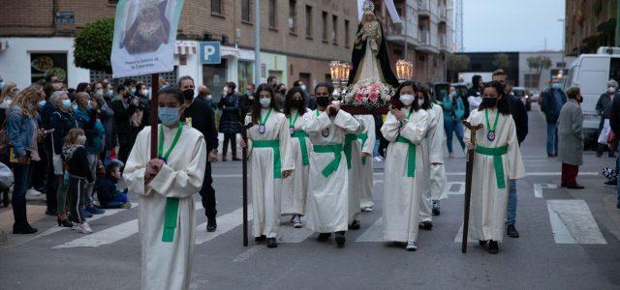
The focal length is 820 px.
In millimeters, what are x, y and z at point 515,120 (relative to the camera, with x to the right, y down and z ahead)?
(2566, -308, 10227)

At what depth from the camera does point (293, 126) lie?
11.0 m

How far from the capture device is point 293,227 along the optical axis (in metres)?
11.0

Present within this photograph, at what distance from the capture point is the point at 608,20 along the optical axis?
35781mm

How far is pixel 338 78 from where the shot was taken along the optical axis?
1137 cm

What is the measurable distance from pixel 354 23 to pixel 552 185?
104 ft

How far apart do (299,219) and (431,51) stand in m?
57.8

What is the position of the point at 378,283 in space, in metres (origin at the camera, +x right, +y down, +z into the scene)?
(0.63, 1.29, 7.60)

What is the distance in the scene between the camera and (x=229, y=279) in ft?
25.6

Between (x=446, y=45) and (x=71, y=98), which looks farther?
(x=446, y=45)

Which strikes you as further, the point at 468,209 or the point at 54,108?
the point at 54,108

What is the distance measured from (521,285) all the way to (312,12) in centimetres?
3177

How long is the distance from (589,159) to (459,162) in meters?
3.18

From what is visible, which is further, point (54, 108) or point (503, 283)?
point (54, 108)

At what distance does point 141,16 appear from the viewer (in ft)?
18.7

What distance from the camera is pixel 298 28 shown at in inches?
1430

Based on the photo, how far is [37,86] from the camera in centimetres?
1105

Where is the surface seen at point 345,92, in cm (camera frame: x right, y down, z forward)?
(49, -73, 1127)

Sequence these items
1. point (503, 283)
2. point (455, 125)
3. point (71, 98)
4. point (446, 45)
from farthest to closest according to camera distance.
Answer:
point (446, 45) > point (455, 125) > point (71, 98) > point (503, 283)

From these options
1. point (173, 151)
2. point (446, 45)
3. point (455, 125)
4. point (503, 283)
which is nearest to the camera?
point (173, 151)

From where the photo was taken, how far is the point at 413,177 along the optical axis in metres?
9.42

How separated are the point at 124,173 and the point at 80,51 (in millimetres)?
16680

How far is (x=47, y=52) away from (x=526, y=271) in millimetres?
20360
